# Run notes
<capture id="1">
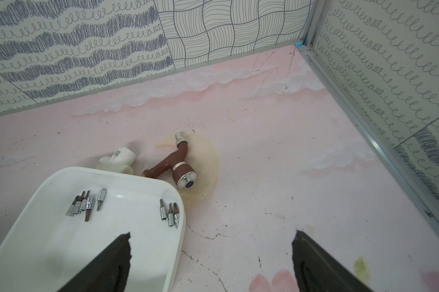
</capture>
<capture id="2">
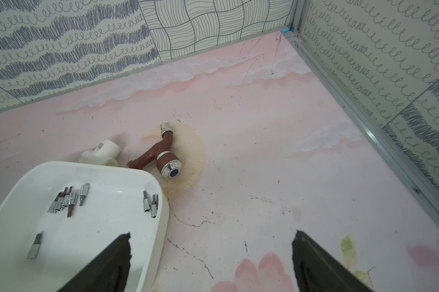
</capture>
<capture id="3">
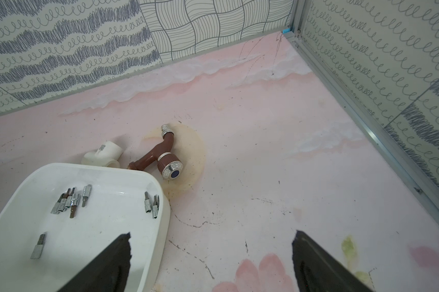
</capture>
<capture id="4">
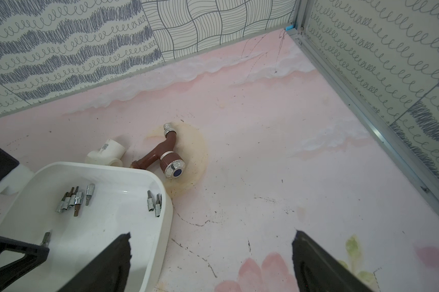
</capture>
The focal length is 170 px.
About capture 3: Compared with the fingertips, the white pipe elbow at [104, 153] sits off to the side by 19.3 cm left.
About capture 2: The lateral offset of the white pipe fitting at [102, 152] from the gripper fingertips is 19.4 cm left.
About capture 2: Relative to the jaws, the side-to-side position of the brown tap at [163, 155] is 7.9 cm left.
